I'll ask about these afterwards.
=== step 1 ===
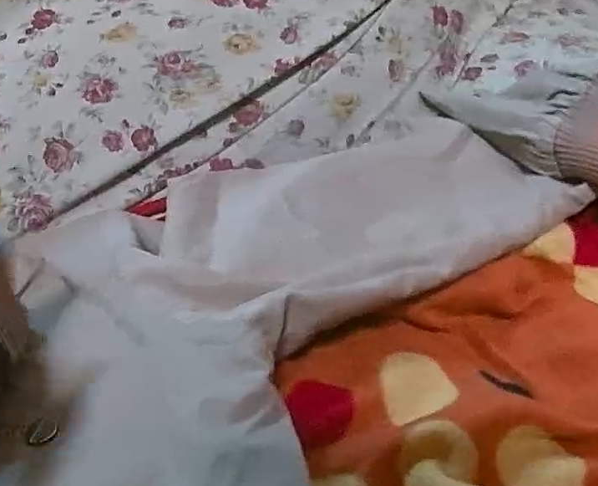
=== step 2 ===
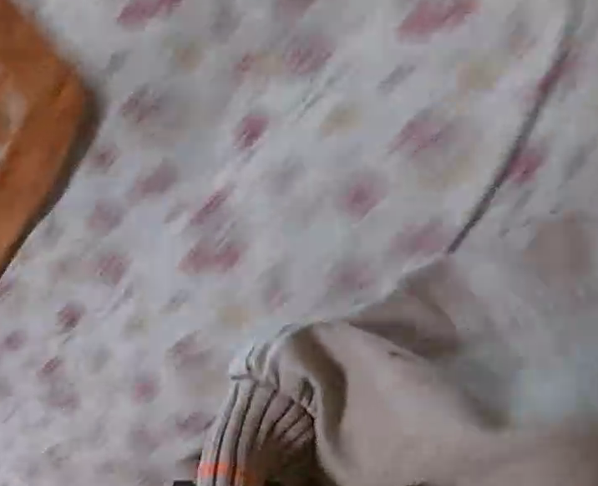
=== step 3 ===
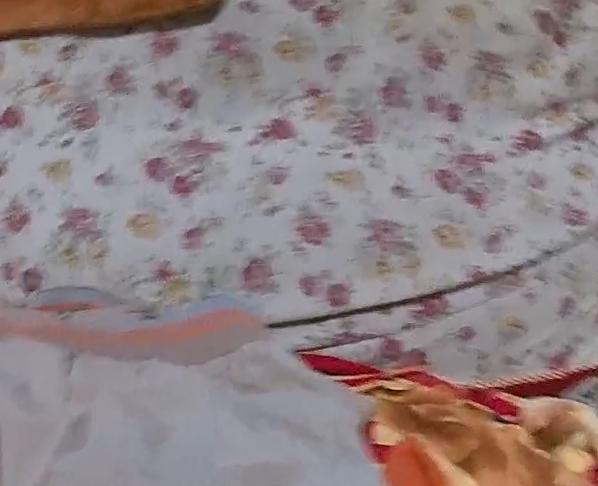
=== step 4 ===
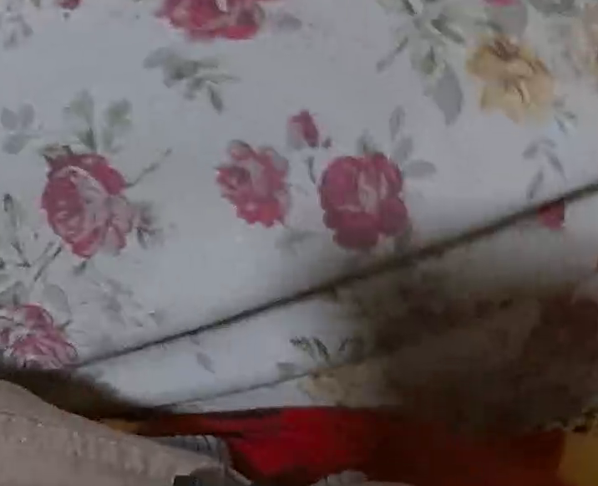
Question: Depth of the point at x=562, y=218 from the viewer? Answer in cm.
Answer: 10.9

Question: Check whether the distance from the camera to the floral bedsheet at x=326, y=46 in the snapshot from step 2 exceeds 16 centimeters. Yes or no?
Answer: Yes

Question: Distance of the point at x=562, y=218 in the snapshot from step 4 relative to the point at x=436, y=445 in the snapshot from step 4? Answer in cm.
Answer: 6.2

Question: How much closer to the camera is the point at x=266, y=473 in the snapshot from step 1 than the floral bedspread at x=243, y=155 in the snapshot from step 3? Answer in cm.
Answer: 32.1

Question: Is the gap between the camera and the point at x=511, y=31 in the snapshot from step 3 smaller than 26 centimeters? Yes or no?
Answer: No

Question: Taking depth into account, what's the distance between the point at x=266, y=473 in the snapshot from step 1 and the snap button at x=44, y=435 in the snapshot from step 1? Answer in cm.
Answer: 10.2

